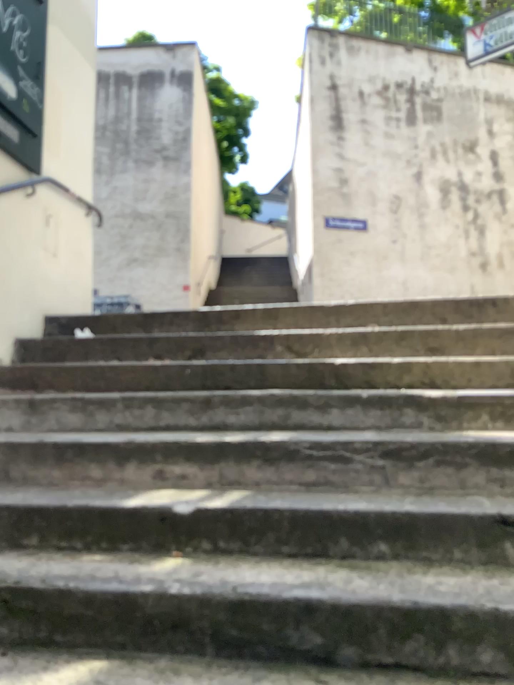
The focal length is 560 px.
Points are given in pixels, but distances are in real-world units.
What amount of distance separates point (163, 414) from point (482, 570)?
137 centimetres

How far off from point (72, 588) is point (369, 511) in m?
0.86

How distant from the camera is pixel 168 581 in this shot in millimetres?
1479

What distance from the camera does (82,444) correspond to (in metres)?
2.16

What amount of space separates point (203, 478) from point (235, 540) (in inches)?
13.7

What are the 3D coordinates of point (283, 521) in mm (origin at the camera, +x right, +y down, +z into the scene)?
(78, 551, 1700)

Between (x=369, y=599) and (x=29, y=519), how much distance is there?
3.73ft

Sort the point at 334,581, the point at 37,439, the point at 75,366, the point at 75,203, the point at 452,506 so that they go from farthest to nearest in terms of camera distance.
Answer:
the point at 75,203 → the point at 75,366 → the point at 37,439 → the point at 452,506 → the point at 334,581

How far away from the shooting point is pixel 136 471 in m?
2.05

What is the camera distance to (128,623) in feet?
4.71

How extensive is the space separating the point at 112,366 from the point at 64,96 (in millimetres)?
2155

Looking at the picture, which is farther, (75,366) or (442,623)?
(75,366)

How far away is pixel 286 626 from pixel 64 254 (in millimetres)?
3085

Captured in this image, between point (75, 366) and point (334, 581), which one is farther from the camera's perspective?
point (75, 366)

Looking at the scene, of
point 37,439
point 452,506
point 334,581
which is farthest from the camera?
point 37,439

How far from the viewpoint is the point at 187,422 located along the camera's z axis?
2.29 metres

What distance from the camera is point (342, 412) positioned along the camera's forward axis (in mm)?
2271

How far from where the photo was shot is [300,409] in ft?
7.62

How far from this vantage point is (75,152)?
3.96 metres

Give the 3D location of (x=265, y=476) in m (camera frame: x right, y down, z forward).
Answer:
(0.02, 0.48, 1.97)

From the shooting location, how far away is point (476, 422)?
6.90 ft

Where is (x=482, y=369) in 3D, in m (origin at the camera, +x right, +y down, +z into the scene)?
(0.99, 0.13, 2.47)
